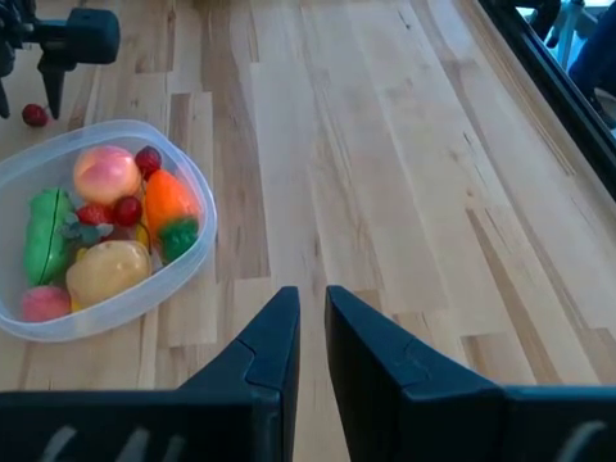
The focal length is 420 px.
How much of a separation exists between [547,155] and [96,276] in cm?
42.5

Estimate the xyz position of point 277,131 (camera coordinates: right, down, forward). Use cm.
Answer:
(-3.2, -10.1, 42.3)

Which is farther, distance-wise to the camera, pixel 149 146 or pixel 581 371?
pixel 149 146

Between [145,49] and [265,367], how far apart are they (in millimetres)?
523

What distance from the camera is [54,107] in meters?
0.362

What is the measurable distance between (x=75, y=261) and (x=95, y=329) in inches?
2.72

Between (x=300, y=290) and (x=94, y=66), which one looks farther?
(x=94, y=66)

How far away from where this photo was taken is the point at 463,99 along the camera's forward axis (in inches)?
18.59

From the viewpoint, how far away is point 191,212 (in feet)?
1.041

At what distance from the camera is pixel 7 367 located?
0.272 meters

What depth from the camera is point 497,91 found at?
48.5 cm

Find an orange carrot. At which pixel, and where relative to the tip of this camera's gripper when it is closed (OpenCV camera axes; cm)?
(167,203), offset (-11.2, -4.1, 20.9)

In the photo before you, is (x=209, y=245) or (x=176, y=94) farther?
(x=176, y=94)

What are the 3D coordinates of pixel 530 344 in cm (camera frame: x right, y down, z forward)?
(16.3, 8.3, 31.7)

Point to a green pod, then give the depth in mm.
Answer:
(46, 235), 298 mm

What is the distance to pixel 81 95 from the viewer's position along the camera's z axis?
0.435 m

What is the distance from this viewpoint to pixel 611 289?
13.74 inches

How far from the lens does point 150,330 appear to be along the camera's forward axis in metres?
0.297

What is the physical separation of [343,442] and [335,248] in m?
0.146
